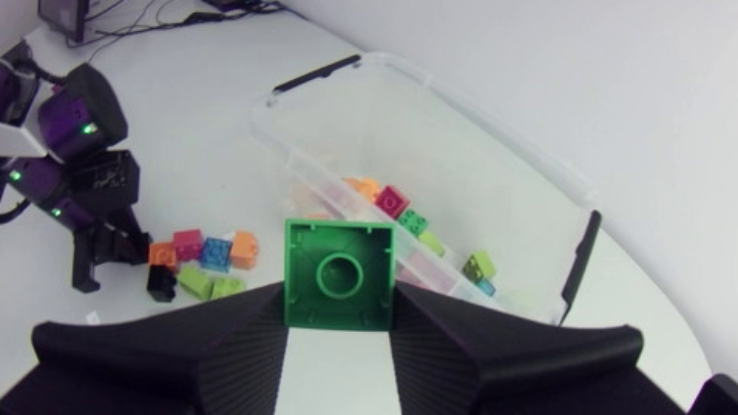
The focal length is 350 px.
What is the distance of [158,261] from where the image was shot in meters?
0.332

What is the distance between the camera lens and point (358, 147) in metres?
0.428

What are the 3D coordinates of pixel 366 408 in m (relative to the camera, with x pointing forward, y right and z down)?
(0.300, 0.001, 0.194)

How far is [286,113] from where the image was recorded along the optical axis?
0.303 m

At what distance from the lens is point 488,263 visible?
38.6 centimetres

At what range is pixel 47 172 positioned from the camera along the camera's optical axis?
201mm

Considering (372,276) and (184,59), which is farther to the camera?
(184,59)

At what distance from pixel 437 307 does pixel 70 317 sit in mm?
426

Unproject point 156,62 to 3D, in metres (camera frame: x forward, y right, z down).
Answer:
(0.604, -0.449, -0.310)

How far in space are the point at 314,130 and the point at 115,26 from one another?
883 mm

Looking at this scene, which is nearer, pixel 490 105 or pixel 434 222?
pixel 434 222

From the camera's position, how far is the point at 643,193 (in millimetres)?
434

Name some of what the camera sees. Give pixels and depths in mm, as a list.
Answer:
- green brick [343,276]: 102 mm

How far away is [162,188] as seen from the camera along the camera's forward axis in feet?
1.357

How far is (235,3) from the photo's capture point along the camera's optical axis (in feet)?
2.623

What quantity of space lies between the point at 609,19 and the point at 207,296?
0.614 metres

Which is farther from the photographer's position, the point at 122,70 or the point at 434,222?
the point at 122,70

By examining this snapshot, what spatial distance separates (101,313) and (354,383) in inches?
11.34
